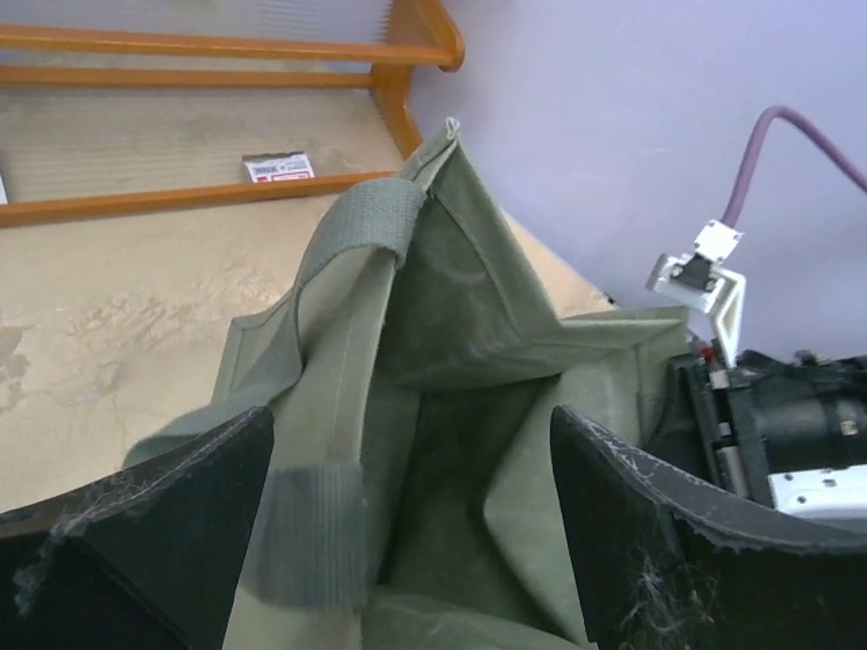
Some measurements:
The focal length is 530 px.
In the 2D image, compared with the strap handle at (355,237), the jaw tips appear lower.
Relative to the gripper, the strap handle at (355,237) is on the left.
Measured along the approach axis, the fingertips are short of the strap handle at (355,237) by 0.069 m.
